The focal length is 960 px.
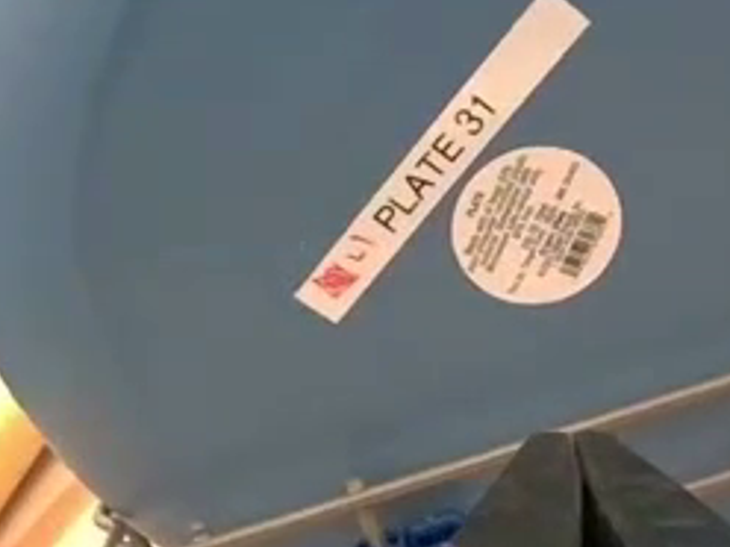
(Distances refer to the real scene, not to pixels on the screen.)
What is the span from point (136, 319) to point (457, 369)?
67 mm

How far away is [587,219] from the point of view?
0.20 meters

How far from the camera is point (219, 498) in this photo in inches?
8.67

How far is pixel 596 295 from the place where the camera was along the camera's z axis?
201mm

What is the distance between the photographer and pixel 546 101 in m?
0.19

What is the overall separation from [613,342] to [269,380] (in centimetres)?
7.5

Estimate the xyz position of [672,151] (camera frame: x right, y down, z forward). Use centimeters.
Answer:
(6.3, -2.5, 19.0)

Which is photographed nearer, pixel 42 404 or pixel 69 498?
pixel 42 404

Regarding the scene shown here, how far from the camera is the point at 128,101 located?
186 mm

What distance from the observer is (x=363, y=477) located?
21.7 cm

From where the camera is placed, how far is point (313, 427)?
0.21 m

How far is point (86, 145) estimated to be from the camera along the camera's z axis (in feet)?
0.62

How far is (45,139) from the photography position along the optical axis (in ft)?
0.62

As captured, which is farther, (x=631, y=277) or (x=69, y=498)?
(x=69, y=498)

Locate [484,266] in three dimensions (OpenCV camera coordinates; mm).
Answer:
(26, -1, 200)

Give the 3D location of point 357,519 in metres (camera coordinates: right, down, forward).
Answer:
(-0.001, 0.055, 0.214)

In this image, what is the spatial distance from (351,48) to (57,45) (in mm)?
53

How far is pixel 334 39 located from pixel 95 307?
0.237ft

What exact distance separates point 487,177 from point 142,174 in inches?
2.64

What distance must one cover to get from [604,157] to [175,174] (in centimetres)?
8.5
